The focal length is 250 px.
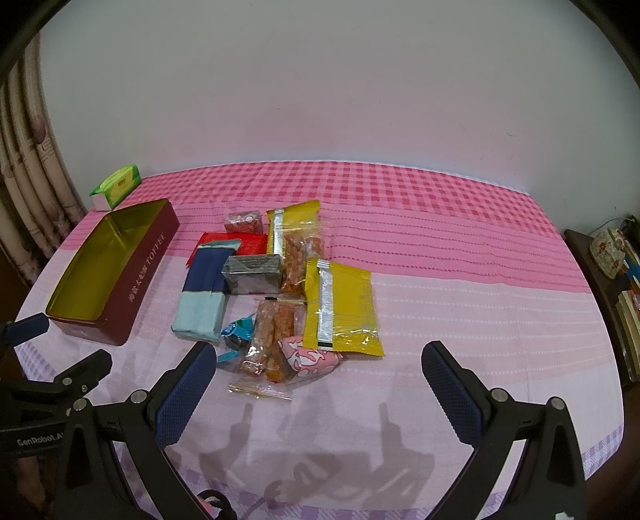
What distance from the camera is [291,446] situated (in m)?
0.15

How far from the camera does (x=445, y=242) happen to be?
298mm

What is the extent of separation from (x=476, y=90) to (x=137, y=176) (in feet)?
2.66

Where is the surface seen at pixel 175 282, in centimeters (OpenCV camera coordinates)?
(-17.8, 1.5, 27.2)

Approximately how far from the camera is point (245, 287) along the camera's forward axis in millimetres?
247

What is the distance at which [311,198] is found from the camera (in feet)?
1.24

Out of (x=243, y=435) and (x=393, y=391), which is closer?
(x=243, y=435)

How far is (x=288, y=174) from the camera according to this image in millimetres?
441

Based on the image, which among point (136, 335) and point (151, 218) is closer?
point (136, 335)

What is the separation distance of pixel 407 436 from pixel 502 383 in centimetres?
11.0

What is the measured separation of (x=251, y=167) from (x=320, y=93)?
0.685 ft

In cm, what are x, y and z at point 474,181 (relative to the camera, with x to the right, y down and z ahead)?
(33.0, -18.9, 42.2)

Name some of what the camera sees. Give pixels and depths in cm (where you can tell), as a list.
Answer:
- pink patterned sweet (308, 358): 17.2 cm
- green tissue box (116, 185): 43.0 cm
- open dark-red tin (116, 263): 30.3 cm
- dark side shelf (589, 273)
- grey block (251, 272): 23.3 cm
- pink checked tablecloth (440, 248): 29.2 cm

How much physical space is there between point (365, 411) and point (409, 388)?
4.3cm

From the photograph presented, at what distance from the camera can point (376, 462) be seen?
14.2 cm

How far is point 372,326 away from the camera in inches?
8.21

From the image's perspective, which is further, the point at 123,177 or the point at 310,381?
the point at 123,177

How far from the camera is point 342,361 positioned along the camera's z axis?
203 millimetres
